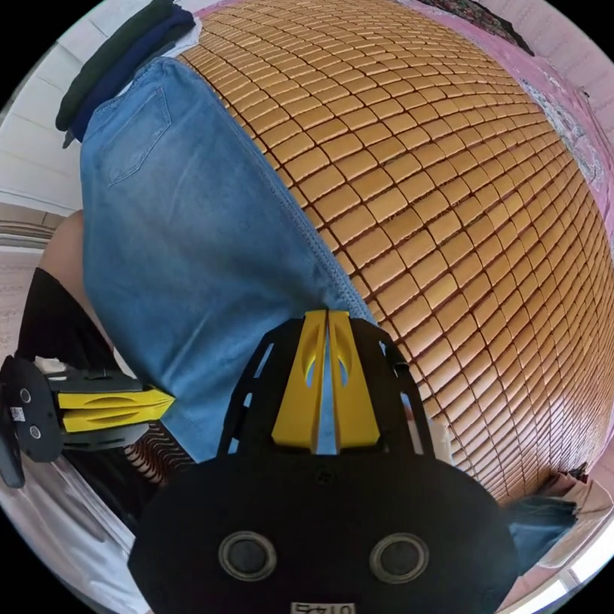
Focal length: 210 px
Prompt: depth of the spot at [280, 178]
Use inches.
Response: 7.2 in or so.

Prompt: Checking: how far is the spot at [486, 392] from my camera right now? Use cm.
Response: Looks like 18.4 cm.

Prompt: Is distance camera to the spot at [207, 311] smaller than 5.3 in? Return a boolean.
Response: False

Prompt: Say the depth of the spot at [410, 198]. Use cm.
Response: Somewhere near 18.0 cm.

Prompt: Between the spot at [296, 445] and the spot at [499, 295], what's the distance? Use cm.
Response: Straight line: 26.4 cm.

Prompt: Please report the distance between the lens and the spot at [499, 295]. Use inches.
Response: It's roughly 7.1 in from the lens.

